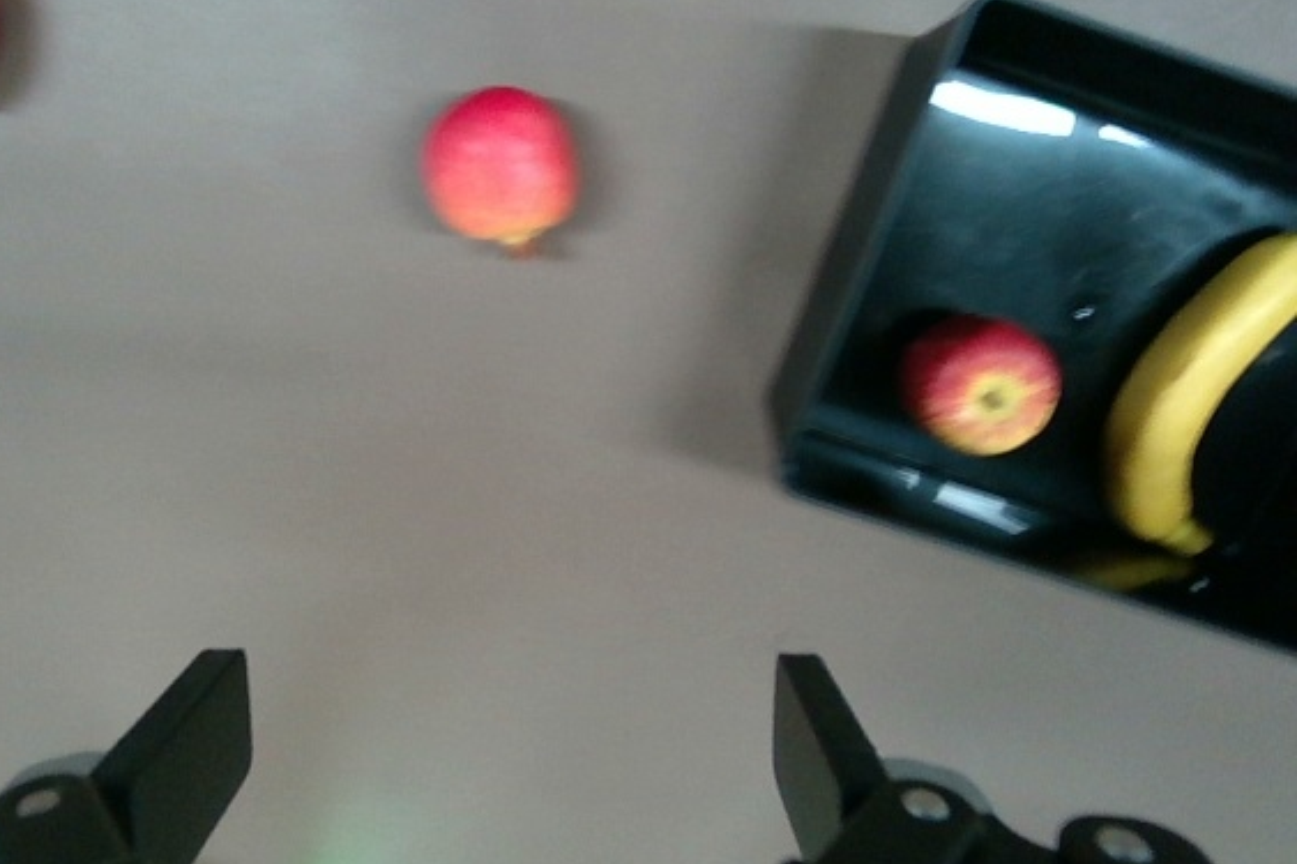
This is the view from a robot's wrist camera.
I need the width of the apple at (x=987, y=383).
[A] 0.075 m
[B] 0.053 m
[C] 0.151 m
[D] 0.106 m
[A] 0.075 m
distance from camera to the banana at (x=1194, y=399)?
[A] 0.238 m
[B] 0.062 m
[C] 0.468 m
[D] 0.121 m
[C] 0.468 m
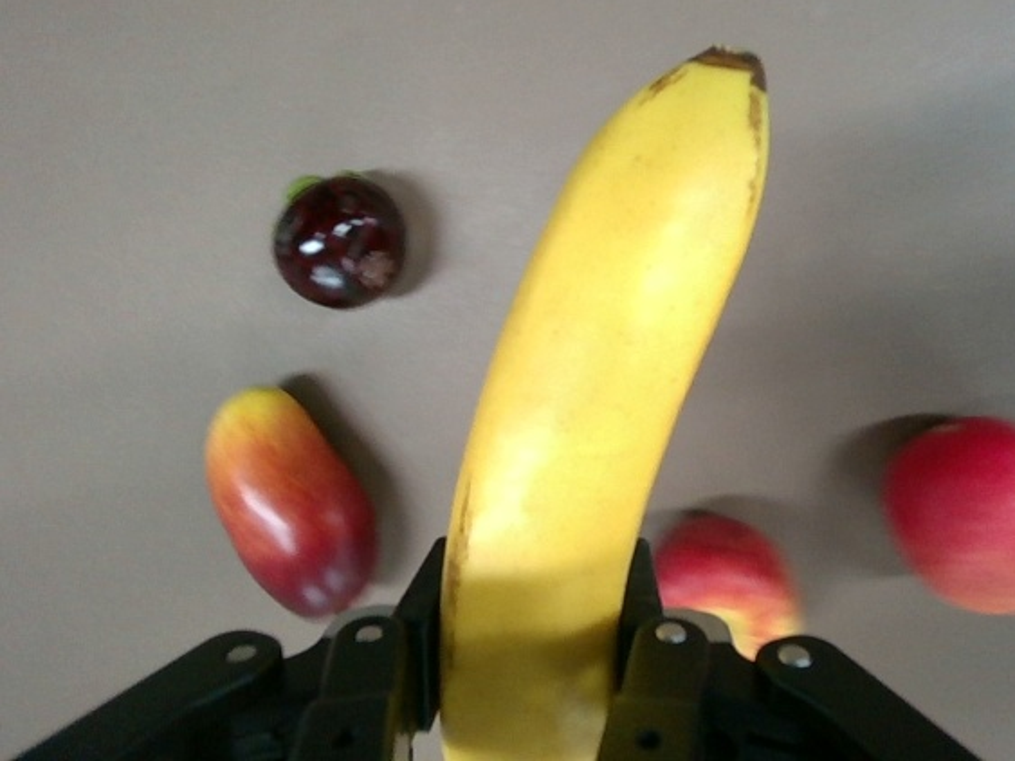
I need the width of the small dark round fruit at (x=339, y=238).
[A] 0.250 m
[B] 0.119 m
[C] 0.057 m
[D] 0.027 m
[C] 0.057 m
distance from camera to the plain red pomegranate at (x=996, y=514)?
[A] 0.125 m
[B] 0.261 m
[B] 0.261 m
